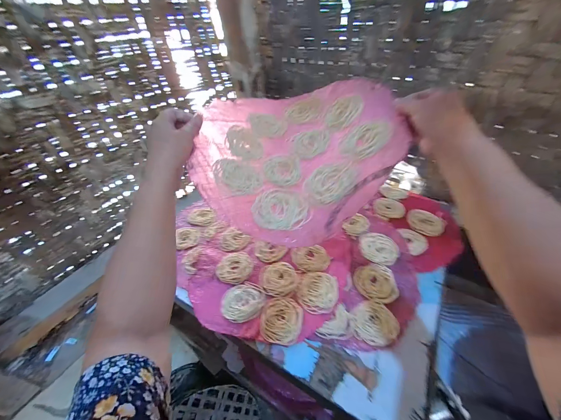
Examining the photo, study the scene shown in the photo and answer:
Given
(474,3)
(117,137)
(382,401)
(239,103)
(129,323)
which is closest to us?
(129,323)

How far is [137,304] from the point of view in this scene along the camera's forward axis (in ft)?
0.851

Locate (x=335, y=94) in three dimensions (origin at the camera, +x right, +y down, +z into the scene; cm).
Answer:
(10.2, -21.3, 43.5)

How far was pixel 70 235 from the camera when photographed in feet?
2.092

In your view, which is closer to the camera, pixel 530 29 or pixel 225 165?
pixel 225 165

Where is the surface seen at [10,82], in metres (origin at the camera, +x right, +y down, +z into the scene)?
(-0.542, -0.257, 0.474)

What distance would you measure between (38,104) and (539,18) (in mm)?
1074

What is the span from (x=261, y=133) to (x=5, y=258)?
664mm

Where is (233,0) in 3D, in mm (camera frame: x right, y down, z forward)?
(-142, -634, 712)

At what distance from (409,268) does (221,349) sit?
509mm

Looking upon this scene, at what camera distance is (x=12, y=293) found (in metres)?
0.564

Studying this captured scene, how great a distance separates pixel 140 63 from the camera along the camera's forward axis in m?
0.660

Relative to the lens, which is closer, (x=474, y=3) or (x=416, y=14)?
(x=474, y=3)

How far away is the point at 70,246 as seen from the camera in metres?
0.641

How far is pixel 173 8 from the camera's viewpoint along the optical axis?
2.217ft

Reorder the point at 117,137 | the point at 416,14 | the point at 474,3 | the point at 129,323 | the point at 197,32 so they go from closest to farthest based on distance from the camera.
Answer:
the point at 129,323 → the point at 474,3 → the point at 416,14 → the point at 117,137 → the point at 197,32

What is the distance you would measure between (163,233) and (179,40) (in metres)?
0.715

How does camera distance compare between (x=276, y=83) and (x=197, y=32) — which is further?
(x=276, y=83)

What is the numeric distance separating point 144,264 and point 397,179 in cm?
90.4

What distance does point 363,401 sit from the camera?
0.323 metres

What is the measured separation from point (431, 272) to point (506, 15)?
57.9 centimetres

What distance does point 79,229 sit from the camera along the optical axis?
2.135ft

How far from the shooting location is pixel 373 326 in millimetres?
394
